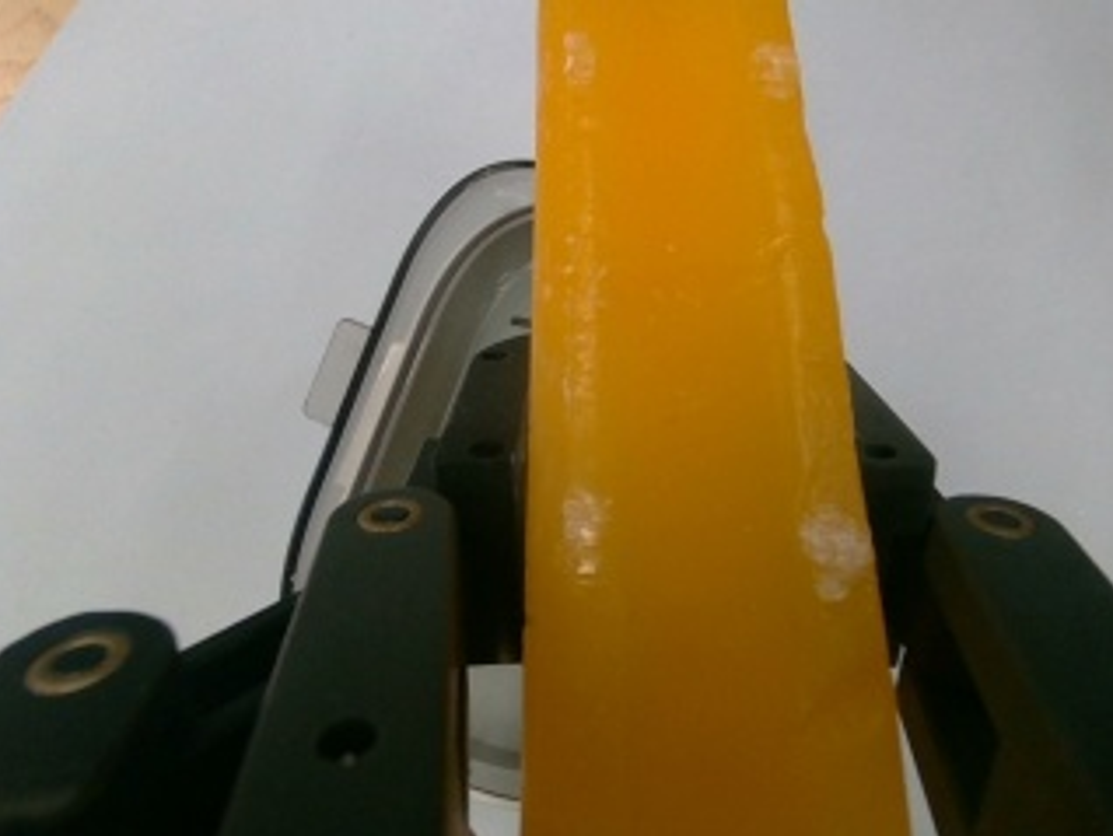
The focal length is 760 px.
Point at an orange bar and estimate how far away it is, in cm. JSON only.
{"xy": [712, 708], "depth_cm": 6.9}
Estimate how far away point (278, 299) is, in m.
0.214
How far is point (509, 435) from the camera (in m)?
0.087
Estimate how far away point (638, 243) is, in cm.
8.5
